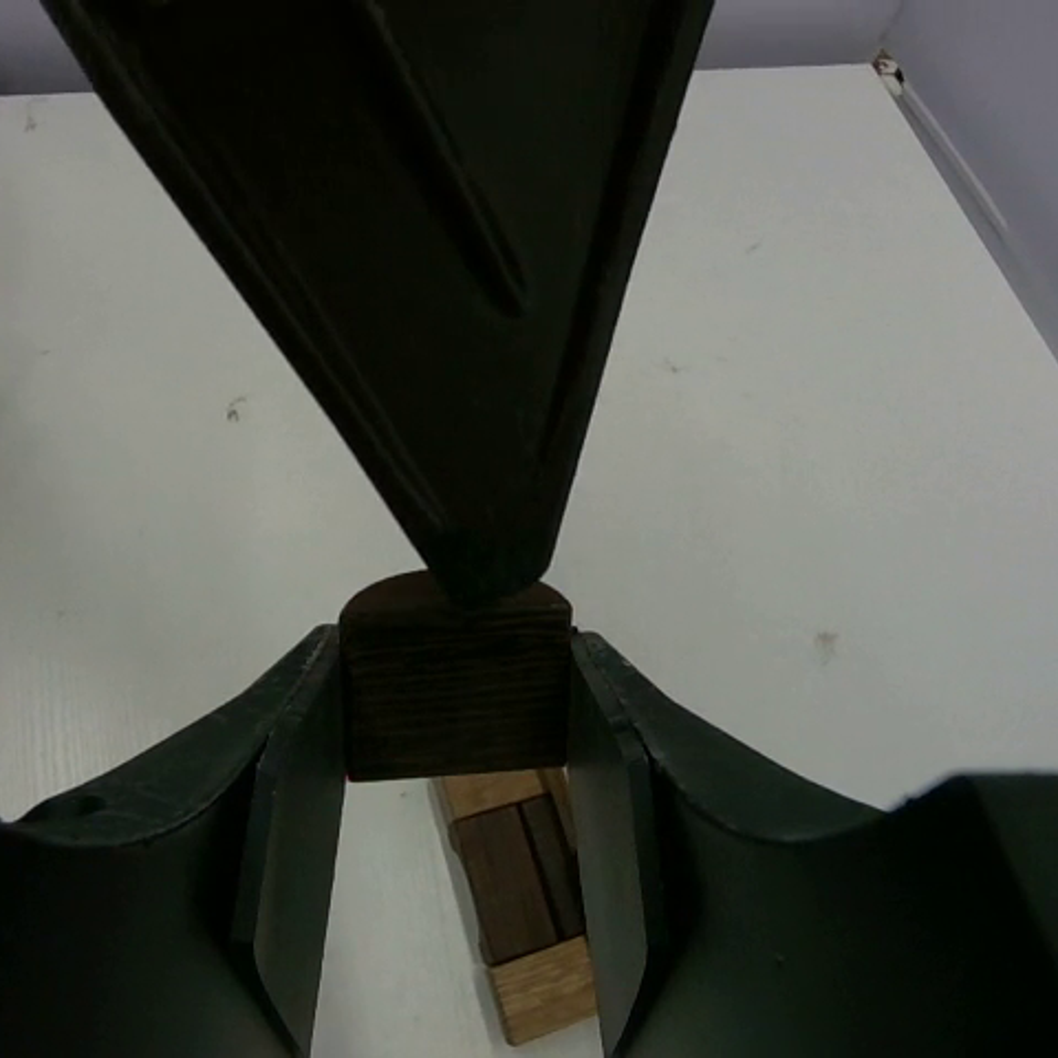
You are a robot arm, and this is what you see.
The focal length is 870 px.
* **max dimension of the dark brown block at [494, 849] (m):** 0.058
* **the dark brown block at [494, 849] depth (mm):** 377
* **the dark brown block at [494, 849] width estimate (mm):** 29
